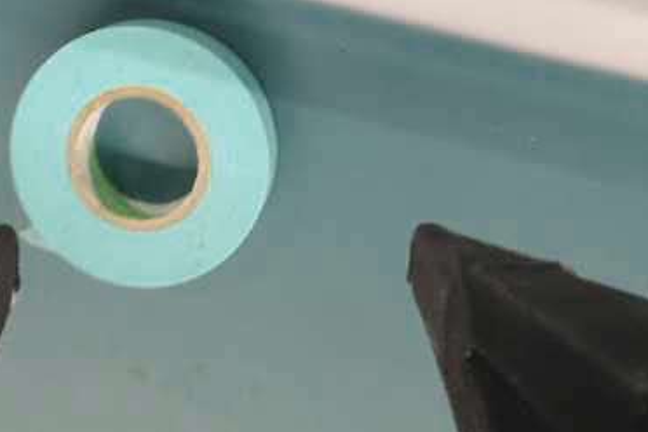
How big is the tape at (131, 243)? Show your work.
Actual size ~ 5.3 cm
Edge pixels: (143, 21), (143, 286)
Apparent size = 286 - 21 = 265 px
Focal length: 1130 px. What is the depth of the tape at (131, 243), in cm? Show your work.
Distance = focal length * actual size / apparent size = 1130 * 5.3 / 265 = 22.6 cm
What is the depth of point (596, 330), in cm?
10.4
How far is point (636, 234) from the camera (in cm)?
21.9
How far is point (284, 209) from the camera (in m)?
0.234
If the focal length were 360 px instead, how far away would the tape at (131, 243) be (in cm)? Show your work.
Distance = focal length * actual size / apparent size = 360 * 5.3 / 265 = 7.2 cm
